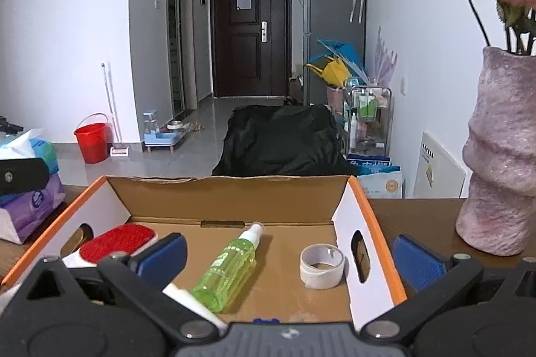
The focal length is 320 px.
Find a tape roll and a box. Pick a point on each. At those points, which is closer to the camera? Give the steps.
Tape roll: at (327, 277), depth ≈ 28.6 cm
Box: at (301, 212), depth ≈ 38.6 cm
Comparison: 28.6 < 38.6
Answer: tape roll
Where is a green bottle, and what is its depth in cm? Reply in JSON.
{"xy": [222, 281], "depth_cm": 26.6}
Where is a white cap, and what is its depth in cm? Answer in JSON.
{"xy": [253, 233], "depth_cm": 33.7}
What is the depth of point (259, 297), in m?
0.28
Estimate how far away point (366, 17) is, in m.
2.48
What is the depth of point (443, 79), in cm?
107.0
